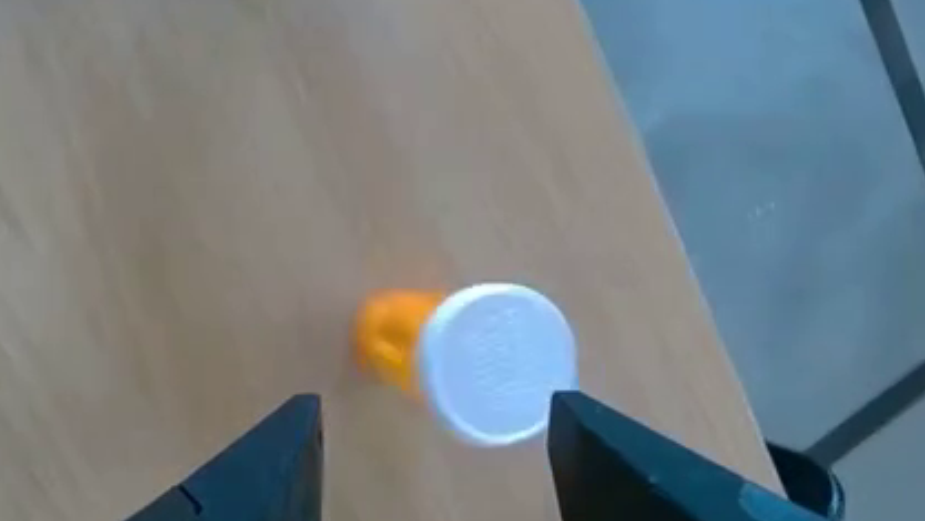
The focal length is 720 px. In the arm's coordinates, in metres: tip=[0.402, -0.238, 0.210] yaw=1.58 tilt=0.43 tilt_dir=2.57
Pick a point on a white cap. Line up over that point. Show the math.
White cap: pixel (495, 353)
Where the gripper would land: (442, 418)
Error right in the image: about 0.009 m
Error up in the image: about 0.011 m
Image right, in the arm's axes = (cos(yaw), sin(yaw)) = (cos(1.58), sin(1.58)) = (-0.009, 1.000)
Image up, in the arm's axes = (-sin(yaw), cos(yaw)) = (-1.000, -0.009)
Move = error right * image right + error up * image up = 0.009 * (-0.009, 1.000) + 0.011 * (-1.000, -0.009) = (-0.011, 0.009) m
Target = tip + move = (0.402, -0.238) + (-0.011, 0.009) = (0.391, -0.229) m
Distance to move = sqrt((-0.011)^2 + 0.009^2) = 0.014 m
Lined up to begin with (within 0.02 m)? 0.014 < 0.02, so yes
